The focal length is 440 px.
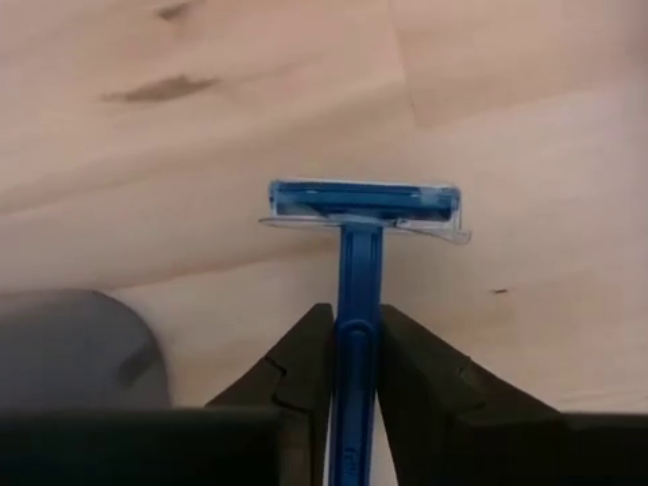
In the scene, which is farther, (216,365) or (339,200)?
(216,365)

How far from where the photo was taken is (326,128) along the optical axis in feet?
0.381

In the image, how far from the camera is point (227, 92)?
0.383ft

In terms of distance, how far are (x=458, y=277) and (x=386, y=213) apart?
3.8 cm

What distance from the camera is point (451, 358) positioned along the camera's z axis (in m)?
0.076

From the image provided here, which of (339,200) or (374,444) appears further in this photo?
(374,444)

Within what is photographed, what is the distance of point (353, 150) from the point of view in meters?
0.116

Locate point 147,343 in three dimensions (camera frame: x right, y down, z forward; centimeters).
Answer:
(-5.1, 2.9, 12.6)

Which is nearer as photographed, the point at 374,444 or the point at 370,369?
the point at 370,369

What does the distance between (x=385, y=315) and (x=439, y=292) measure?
0.089 feet

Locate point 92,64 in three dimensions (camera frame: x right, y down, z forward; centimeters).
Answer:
(-6.4, -5.0, 12.0)

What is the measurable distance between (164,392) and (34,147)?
0.080m

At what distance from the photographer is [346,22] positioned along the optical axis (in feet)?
0.369

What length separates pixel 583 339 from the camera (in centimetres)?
11.7

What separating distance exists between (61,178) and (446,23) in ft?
0.372

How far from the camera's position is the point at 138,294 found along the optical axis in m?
0.126

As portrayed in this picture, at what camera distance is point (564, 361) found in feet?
0.389

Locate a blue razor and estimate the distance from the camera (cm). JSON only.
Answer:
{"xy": [361, 215], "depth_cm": 9.1}
